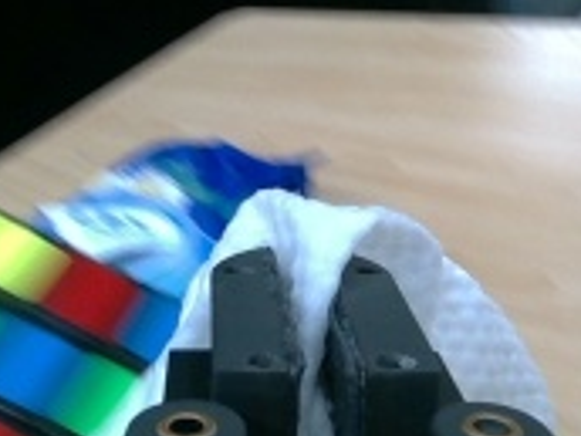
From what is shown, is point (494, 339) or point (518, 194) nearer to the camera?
point (494, 339)

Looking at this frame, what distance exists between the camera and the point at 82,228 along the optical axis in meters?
0.33

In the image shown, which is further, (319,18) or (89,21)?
(89,21)

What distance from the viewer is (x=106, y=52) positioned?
4.237 ft

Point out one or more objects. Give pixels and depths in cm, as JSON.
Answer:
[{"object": "white tissue", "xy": [471, 329], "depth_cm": 13.0}]

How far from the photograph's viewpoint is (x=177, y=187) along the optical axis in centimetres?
39.4

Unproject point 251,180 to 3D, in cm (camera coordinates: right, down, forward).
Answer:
(-2.2, -1.9, 39.5)

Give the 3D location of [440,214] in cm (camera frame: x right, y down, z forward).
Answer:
(7.3, -0.1, 37.0)

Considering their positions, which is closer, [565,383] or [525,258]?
[565,383]

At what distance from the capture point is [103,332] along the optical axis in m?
0.16

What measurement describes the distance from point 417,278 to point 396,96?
0.38 meters

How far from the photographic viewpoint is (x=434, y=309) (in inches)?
4.94

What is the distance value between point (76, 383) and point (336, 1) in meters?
1.48

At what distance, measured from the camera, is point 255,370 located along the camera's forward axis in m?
0.07

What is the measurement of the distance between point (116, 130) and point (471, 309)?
459 mm

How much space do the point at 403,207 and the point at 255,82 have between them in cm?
21.9

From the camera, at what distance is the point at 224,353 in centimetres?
7.7

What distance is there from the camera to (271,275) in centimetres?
9.6
